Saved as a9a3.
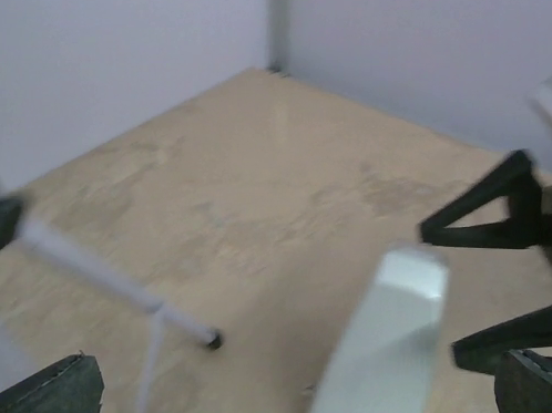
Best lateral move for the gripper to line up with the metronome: right.
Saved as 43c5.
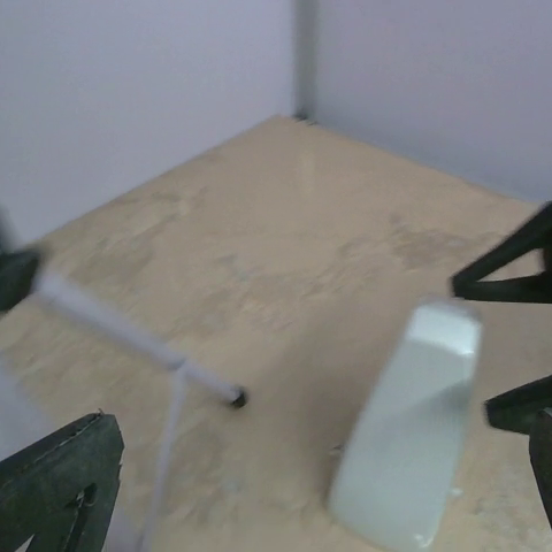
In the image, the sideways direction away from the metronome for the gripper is left.
